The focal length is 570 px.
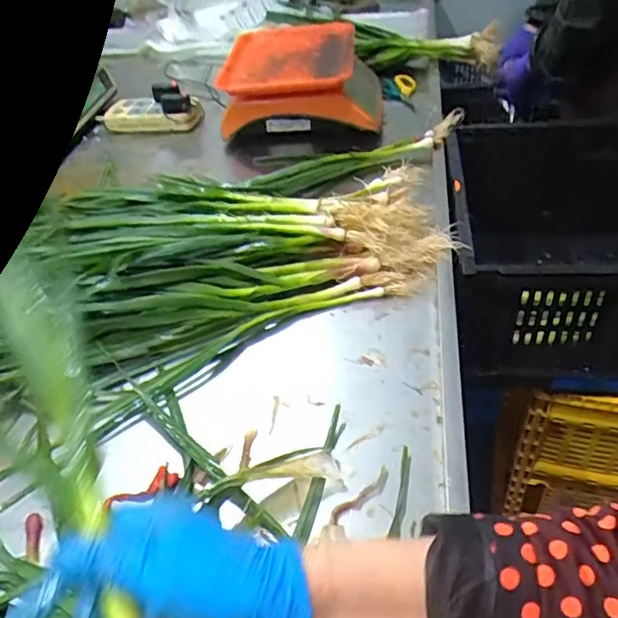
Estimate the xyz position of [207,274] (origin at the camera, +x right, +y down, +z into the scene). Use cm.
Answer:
(-12.3, -4.2, 69.6)

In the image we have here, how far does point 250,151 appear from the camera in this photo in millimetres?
1046

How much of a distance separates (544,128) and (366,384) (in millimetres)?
542

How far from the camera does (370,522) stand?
1.631 feet

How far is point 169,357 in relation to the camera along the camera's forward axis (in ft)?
2.210

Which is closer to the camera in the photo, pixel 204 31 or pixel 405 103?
pixel 405 103

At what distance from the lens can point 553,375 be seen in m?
0.800

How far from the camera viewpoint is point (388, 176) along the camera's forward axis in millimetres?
807

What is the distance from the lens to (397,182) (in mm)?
791

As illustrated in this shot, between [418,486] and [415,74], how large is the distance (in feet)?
2.812

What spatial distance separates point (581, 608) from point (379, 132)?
0.831m

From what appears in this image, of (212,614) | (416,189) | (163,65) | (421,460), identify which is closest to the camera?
(212,614)

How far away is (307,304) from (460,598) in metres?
0.443

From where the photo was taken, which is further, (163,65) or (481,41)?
(163,65)

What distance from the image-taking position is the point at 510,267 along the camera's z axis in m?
0.666

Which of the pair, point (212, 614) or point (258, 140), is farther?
point (258, 140)

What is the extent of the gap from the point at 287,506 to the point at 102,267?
1.176ft

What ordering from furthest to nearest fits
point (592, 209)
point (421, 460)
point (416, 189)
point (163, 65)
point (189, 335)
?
point (163, 65), point (592, 209), point (416, 189), point (189, 335), point (421, 460)

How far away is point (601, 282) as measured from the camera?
26.13 inches

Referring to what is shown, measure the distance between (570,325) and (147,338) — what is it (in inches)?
21.02

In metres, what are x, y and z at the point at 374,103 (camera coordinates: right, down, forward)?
(0.123, -0.384, 1.071)

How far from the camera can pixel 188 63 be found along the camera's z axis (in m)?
1.382

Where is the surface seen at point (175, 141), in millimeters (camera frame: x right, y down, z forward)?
(-262, -329, 1122)
